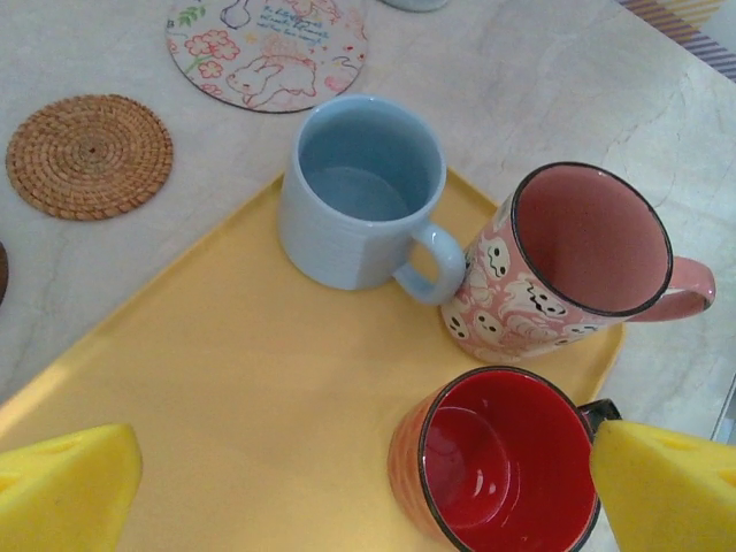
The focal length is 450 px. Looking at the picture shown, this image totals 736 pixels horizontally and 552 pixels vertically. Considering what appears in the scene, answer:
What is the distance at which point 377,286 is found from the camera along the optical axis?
31.6 centimetres

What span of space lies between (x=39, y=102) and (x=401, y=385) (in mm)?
334

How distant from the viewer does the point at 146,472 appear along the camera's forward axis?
250 mm

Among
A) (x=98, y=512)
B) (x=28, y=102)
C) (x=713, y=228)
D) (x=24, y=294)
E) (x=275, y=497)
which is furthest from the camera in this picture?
(x=713, y=228)

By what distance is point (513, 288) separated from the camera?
228mm

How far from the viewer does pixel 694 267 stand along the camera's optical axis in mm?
236

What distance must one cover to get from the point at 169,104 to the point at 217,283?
0.160 metres

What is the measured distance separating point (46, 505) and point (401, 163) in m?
0.278

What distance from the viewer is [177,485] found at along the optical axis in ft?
0.821

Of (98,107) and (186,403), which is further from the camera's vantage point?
(98,107)

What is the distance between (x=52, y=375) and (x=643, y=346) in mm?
401

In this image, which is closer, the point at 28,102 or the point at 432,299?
the point at 432,299

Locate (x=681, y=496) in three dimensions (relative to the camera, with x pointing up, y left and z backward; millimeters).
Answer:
(-34, -49, -69)

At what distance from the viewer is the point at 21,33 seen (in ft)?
1.156

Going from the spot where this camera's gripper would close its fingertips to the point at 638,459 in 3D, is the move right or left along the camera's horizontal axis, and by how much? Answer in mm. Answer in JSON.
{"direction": "right", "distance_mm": 48}

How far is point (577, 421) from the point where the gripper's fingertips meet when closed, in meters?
0.167

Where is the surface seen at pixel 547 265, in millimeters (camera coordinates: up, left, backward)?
(8, -120, -291)

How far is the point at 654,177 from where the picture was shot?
414mm

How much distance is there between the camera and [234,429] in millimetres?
267

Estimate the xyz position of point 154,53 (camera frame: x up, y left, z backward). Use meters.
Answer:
(0.185, 0.170, -0.369)

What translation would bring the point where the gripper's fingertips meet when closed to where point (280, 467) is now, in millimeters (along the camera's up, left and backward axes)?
(-76, 49, -171)

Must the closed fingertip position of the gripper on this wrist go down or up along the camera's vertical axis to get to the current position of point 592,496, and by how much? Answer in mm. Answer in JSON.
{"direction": "down", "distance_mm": 65}

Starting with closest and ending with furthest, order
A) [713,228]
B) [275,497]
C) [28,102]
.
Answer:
[275,497] → [28,102] → [713,228]

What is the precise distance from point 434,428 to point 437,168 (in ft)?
0.517

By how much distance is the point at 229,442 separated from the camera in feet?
0.865

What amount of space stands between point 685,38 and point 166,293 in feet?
2.208

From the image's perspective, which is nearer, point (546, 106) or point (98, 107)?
point (98, 107)
